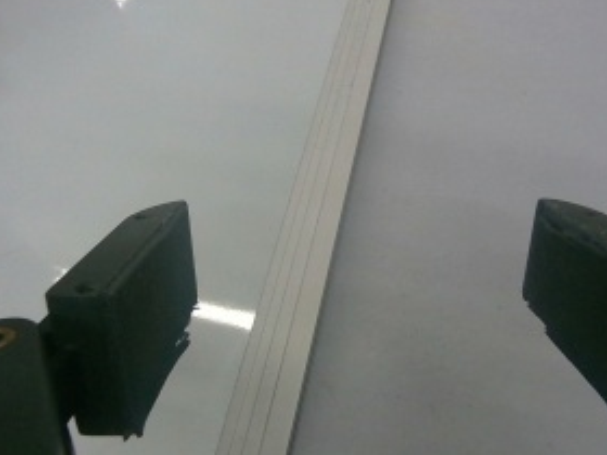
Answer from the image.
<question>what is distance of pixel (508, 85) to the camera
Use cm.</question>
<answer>17.8</answer>
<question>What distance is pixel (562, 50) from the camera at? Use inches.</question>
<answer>7.3</answer>
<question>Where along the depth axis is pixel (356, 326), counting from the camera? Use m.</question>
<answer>0.134</answer>
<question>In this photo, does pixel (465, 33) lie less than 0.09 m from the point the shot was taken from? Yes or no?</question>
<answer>no</answer>
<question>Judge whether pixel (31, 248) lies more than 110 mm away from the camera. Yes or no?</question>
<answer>yes</answer>
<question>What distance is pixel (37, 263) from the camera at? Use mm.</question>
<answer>146</answer>
